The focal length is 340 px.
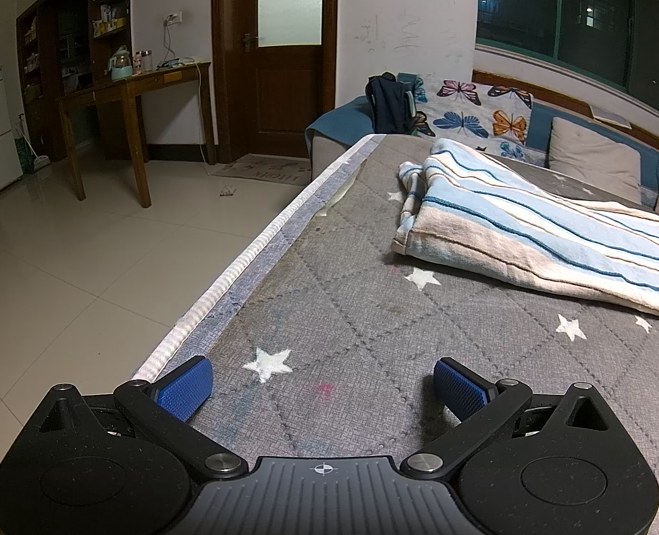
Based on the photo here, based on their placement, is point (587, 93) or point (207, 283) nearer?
point (207, 283)

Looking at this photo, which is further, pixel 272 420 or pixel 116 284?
pixel 116 284

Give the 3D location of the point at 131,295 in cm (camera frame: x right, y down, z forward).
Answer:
(-79.6, 10.5, 122.7)

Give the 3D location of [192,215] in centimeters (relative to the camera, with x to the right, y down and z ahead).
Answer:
(-73.2, -28.5, 174.3)

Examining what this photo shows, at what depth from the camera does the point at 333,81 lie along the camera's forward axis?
6.161ft

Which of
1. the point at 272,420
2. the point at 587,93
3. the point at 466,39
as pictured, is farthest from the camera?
the point at 587,93

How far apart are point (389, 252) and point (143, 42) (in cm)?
286.9

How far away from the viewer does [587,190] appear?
0.42m

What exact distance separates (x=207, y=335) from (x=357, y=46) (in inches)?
81.20

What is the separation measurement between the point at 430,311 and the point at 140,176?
6.497 ft

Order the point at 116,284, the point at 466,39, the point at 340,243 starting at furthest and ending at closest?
the point at 466,39, the point at 116,284, the point at 340,243

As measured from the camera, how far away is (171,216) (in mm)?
1748

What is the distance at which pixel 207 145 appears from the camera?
2327mm

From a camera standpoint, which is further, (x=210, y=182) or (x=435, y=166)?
(x=210, y=182)

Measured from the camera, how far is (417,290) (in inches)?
8.29

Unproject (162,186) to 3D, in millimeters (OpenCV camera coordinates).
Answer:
(-1109, -551, 2073)

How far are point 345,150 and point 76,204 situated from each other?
198.0 centimetres

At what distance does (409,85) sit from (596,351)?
4.537 feet

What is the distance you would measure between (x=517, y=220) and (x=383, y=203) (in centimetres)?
12.3

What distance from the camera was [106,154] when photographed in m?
2.65

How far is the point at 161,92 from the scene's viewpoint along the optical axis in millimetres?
2195

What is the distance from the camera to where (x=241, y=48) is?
6.799 feet

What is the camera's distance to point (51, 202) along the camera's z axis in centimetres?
199.6
